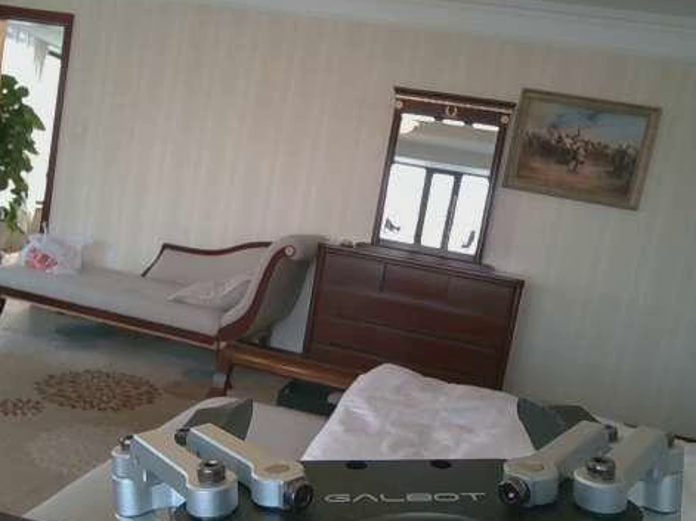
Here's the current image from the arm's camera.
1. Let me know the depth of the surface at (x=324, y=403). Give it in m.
Its depth is about 3.144 meters.
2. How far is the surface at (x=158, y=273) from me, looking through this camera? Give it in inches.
Maybe 155.5 inches.
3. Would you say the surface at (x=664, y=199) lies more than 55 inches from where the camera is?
yes
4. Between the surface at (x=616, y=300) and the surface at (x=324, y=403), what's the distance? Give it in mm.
Somewhere around 1883 millimeters.
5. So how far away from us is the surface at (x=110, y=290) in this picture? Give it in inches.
I'd estimate 133.6 inches.
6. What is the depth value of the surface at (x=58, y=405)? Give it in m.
I'd estimate 2.631 meters.
